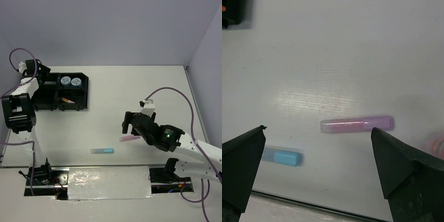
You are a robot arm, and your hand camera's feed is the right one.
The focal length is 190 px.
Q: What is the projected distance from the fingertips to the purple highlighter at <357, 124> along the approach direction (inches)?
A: 3.8
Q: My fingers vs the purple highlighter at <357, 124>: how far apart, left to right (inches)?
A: right by 2.3
